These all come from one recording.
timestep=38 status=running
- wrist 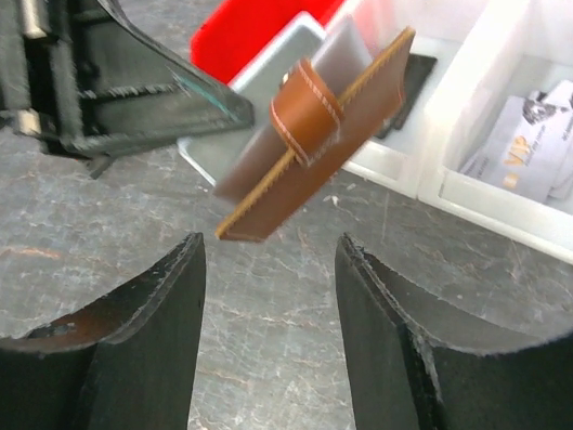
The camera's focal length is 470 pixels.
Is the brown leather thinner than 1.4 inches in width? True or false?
true
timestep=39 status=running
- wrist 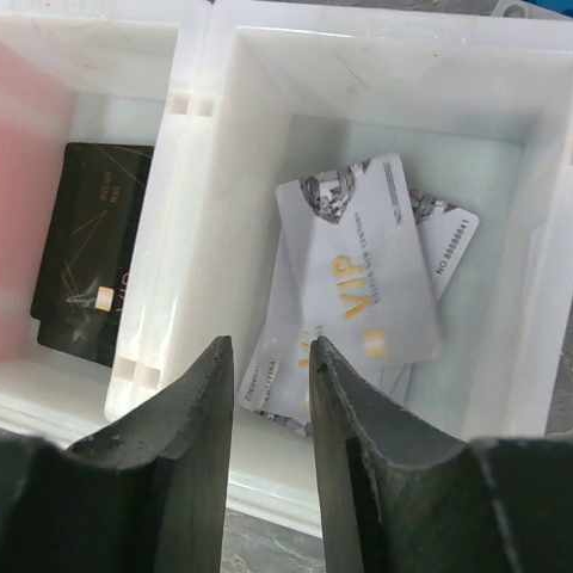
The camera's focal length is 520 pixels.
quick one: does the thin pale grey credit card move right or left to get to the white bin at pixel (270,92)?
left
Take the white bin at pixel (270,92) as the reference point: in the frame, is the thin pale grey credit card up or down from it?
down
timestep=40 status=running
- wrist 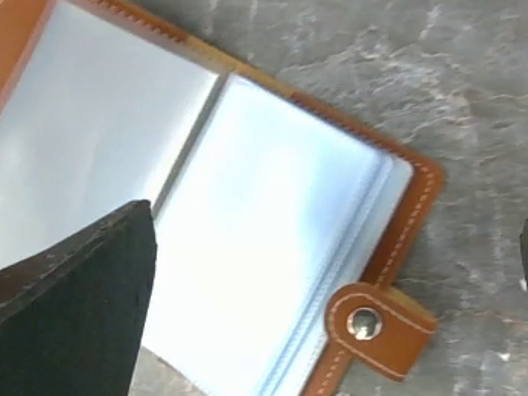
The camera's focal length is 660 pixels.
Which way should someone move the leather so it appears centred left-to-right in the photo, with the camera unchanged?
left
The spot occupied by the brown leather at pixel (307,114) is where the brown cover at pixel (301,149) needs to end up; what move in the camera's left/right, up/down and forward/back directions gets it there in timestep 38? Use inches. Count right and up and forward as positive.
[0.1, 0.5, -0.2]
